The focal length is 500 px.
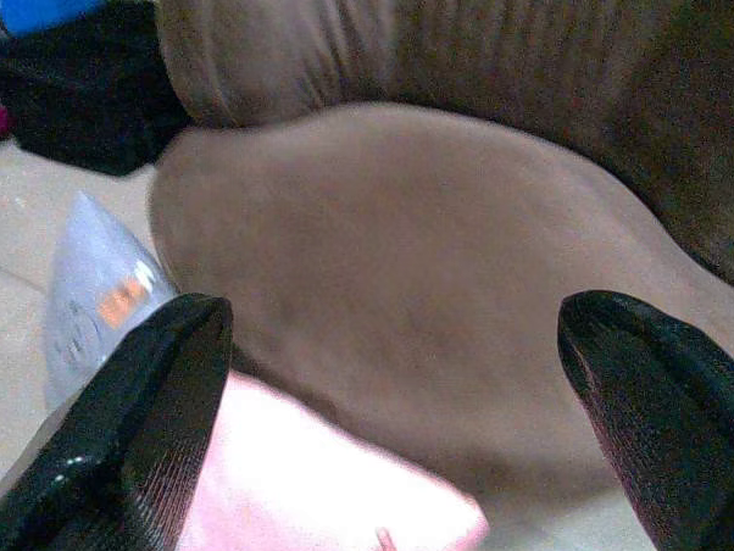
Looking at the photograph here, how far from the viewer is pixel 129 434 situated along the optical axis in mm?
61

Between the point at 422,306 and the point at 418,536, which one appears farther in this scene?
the point at 422,306

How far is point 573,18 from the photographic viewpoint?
2.213ft

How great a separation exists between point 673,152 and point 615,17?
0.194 m

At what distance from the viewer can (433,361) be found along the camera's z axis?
0.462m

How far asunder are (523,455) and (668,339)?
0.419 metres

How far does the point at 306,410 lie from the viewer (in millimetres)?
487

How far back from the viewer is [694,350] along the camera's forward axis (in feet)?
0.233

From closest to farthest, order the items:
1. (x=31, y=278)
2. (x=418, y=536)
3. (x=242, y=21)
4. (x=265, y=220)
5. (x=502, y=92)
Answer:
1. (x=418, y=536)
2. (x=265, y=220)
3. (x=242, y=21)
4. (x=502, y=92)
5. (x=31, y=278)

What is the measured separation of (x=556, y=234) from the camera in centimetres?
57.1

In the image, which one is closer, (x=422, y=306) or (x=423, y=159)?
(x=422, y=306)

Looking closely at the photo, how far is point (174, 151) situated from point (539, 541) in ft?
2.512

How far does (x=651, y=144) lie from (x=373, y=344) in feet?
1.562

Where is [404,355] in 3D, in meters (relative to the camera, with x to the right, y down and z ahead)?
(0.034, 0.074, 0.465)

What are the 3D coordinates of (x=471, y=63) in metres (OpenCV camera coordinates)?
(0.154, -0.314, 0.741)

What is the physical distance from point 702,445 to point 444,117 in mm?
768

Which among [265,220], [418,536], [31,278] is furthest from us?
[31,278]

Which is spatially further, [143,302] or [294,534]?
[143,302]

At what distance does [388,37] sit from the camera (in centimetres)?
74.0

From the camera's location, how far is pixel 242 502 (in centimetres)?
43.2

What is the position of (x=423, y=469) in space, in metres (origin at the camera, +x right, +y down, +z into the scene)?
(0.053, 0.183, 0.474)

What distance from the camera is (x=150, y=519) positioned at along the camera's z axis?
0.067 meters

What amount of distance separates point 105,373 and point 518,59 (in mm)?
771
